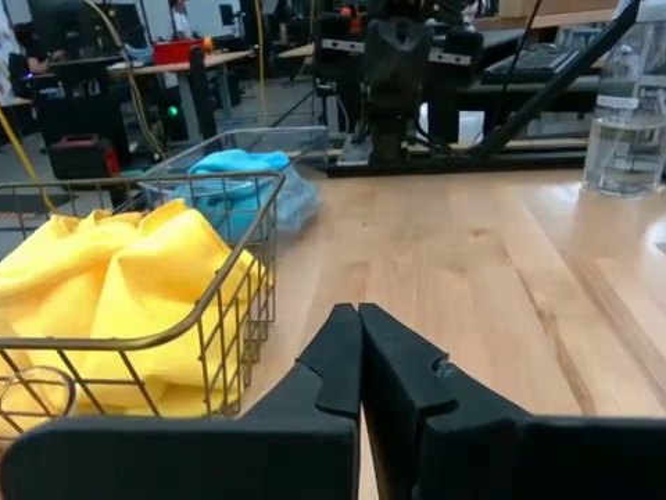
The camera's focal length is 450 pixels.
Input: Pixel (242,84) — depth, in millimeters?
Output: Maybe 5473 mm.
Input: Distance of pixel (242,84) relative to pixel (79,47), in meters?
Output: ~1.918 m
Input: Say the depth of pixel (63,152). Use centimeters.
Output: About 367.1 cm from the camera.
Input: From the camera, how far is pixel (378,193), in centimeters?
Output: About 67.0 cm from the camera.
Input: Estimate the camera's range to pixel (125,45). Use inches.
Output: Looks like 165.3 in.
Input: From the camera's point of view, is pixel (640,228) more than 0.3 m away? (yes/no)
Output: Yes
